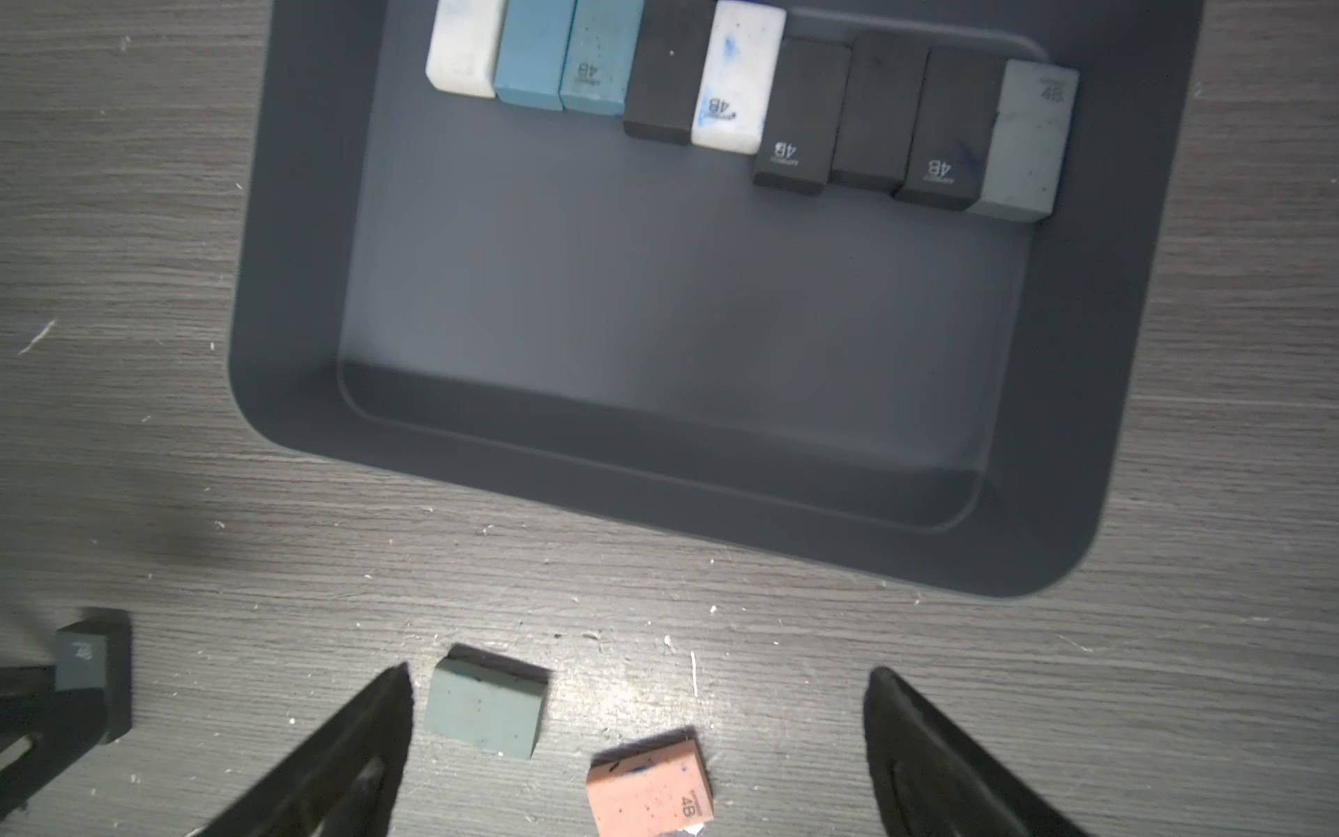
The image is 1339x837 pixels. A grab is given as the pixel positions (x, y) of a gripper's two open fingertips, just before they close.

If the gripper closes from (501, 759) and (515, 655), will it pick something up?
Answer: Yes

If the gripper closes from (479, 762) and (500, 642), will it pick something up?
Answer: Yes

